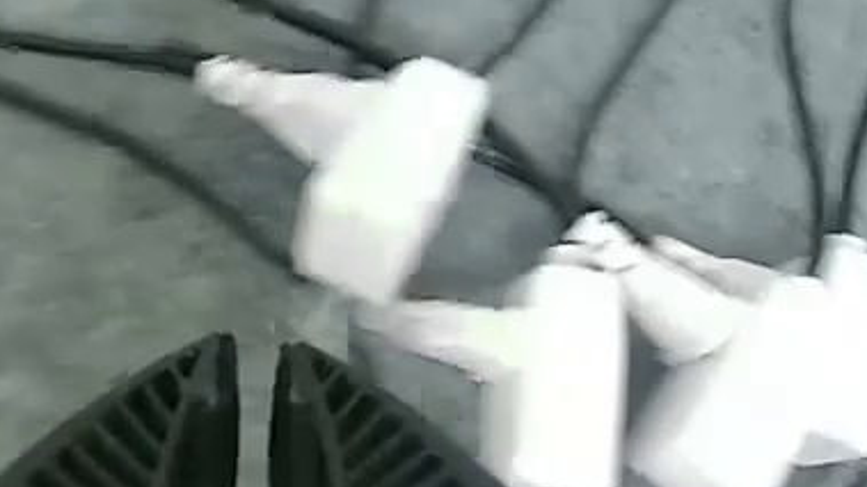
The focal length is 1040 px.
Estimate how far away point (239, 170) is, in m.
0.240
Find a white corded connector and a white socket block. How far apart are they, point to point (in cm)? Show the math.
White corded connector: at (547, 355), depth ~ 21.4 cm
White socket block: at (374, 202), depth ~ 19.6 cm
Offset in the image plane ~ 4.9 cm
Depth offset = 21.4 - 19.6 = 1.8 cm
Total distance = sqrt(offset in the image plane**2 + depth offset**2) = sqrt(4.9**2 + 1.8**2) = 5.2 cm
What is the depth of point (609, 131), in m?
0.271
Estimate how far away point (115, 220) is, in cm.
22.9
